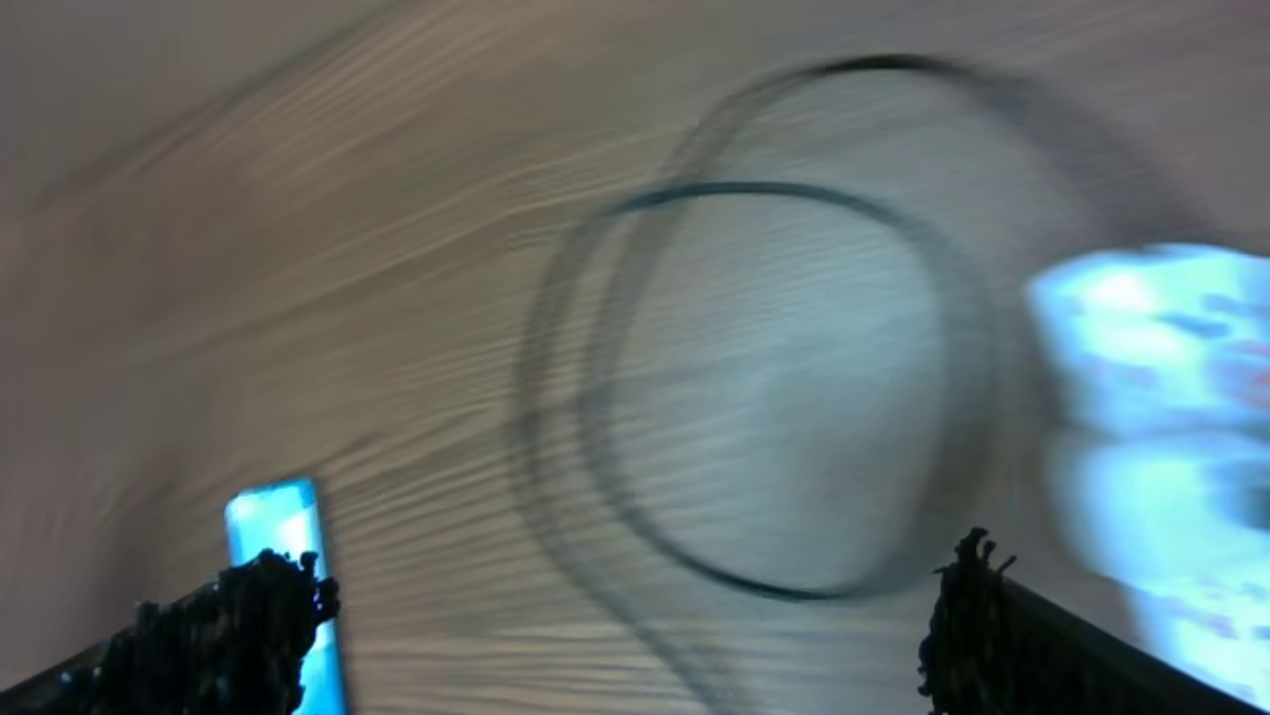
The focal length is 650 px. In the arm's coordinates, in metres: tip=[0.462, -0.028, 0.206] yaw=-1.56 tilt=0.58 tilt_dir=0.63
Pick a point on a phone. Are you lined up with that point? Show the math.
Phone: pixel (270, 513)
Going straight down, the gripper lands at: (798, 448)
Error right in the image ≈ -0.327 m
Error up in the image ≈ -0.056 m
Image right, in the arm's axes = (cos(yaw), sin(yaw)) = (cos(-1.56), sin(-1.56)) = (0.011, -1.000)
Image up, in the arm's axes = (-sin(yaw), cos(yaw)) = (1.000, 0.011)
Move = error right × image right + error up × image up = -0.327 × (0.011, -1.000) + (-0.056) × (1.000, 0.011) = (-0.060, 0.326) m
New position = tip + move = (0.462, -0.028) + (-0.060, 0.326) = (0.402, 0.298) m
Length of the move = √((-0.060)² + 0.326²) = 0.331 m
Lined up (within 0.02 m)? 0.331 ≥ 0.02, so no
